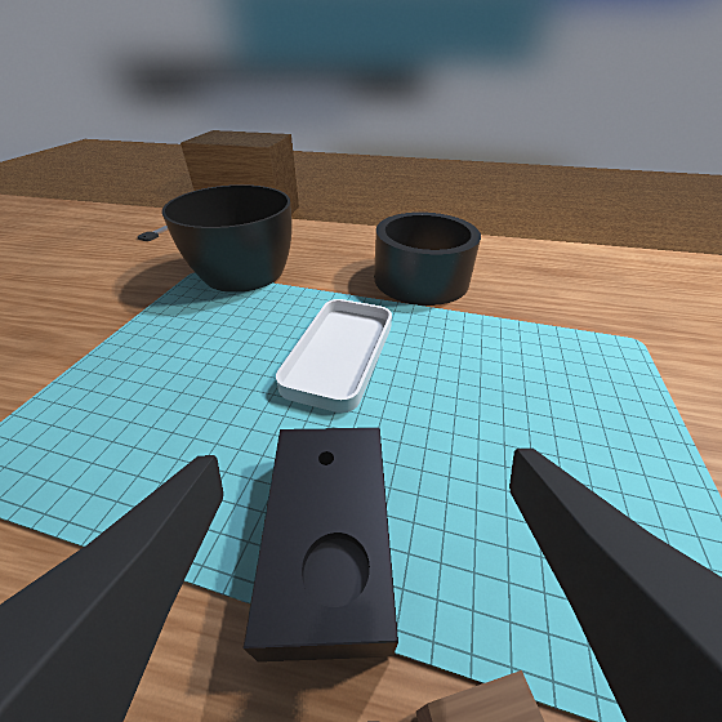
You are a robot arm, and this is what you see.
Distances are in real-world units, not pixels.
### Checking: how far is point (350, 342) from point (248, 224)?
12.1 cm

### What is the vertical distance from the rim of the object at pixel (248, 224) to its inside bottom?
6.2 cm

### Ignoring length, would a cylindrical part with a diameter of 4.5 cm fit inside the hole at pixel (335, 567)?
No

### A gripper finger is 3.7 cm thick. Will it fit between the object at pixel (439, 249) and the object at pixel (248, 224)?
Yes

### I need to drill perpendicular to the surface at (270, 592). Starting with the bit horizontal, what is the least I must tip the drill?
90 deg

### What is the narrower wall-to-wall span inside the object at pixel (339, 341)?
5.2 cm

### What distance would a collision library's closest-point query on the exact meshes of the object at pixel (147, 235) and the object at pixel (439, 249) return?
26.4 cm

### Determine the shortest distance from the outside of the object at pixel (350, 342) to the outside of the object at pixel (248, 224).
6.6 cm

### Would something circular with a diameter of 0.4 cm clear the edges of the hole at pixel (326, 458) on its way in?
Yes

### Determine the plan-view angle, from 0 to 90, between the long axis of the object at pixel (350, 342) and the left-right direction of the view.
73 deg

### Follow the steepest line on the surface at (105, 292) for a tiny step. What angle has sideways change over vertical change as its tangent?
90 deg

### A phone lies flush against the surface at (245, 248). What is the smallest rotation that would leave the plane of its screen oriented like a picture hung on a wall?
6 deg

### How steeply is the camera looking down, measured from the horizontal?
42 deg

